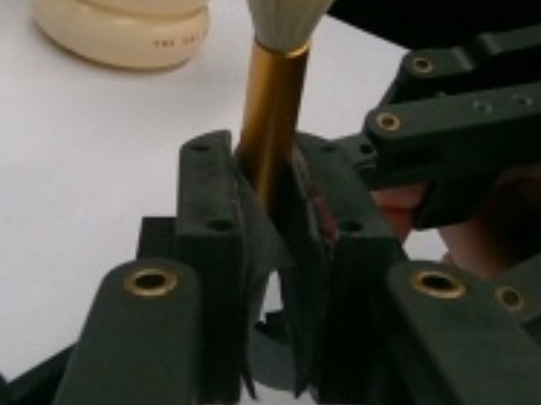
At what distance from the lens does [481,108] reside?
0.160 meters

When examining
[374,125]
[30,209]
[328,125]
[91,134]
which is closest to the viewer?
[374,125]

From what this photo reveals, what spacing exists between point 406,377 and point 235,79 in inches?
12.29

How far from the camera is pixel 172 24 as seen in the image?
319 mm

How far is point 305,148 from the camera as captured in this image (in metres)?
0.108

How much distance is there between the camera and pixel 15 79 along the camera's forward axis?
29.2 cm

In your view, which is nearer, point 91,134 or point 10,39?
point 91,134

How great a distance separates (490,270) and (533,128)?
0.049 metres

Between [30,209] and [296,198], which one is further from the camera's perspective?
[30,209]

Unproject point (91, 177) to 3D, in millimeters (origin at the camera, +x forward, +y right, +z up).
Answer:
(256, -75, 10)

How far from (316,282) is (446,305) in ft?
0.064

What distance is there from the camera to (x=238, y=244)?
0.265 ft

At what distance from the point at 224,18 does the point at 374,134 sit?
302 mm

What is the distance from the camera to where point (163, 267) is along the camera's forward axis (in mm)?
74

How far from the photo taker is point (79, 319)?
0.202 m

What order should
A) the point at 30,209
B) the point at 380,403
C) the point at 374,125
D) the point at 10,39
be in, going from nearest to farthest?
the point at 380,403 < the point at 374,125 < the point at 30,209 < the point at 10,39

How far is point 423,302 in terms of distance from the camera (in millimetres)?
72

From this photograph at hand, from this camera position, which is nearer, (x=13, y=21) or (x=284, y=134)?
(x=284, y=134)

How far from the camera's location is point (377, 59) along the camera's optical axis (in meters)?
0.455

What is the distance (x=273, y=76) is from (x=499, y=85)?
101 millimetres

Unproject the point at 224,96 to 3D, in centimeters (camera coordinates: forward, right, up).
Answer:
(34.6, -2.6, 5.9)

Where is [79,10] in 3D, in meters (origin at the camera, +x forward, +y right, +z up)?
(0.304, -0.097, 0.098)

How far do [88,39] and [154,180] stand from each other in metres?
0.095
